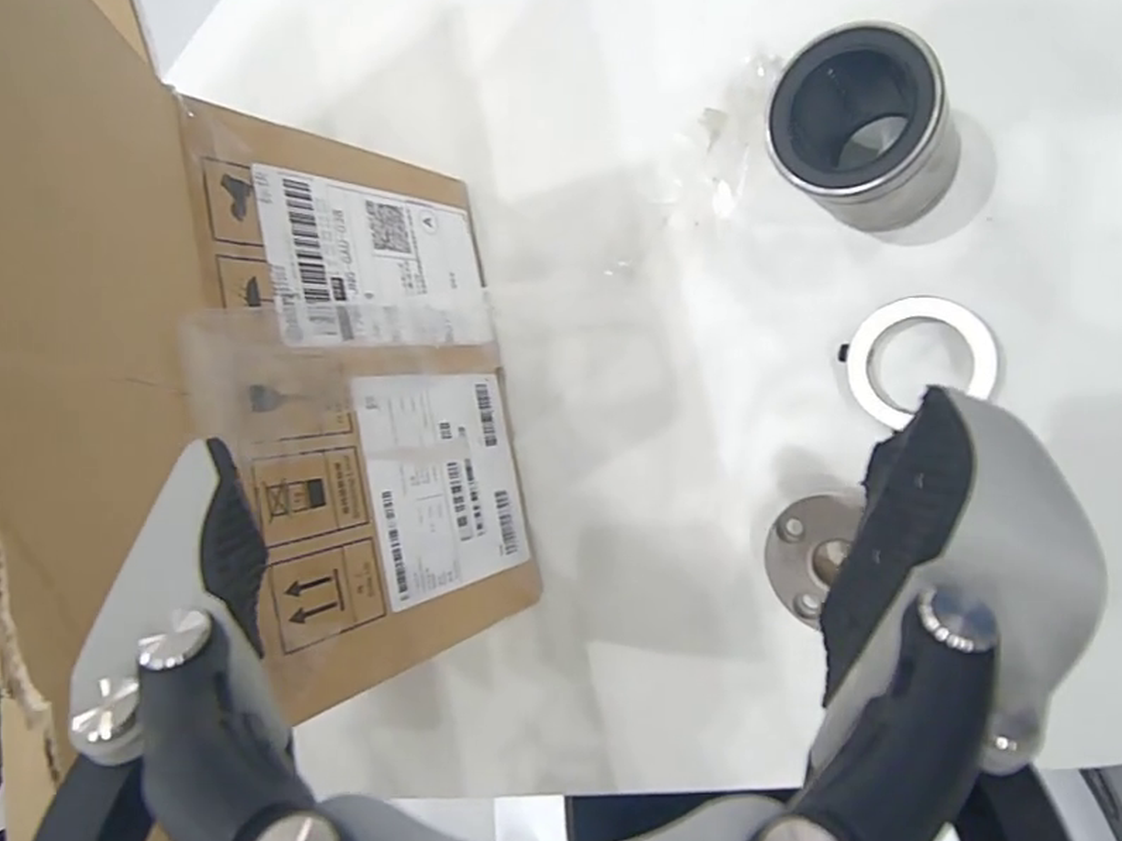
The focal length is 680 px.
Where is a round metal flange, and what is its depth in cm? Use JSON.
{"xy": [807, 539], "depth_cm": 26.4}
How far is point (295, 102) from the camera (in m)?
0.46
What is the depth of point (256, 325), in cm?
24.8
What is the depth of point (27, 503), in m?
0.13
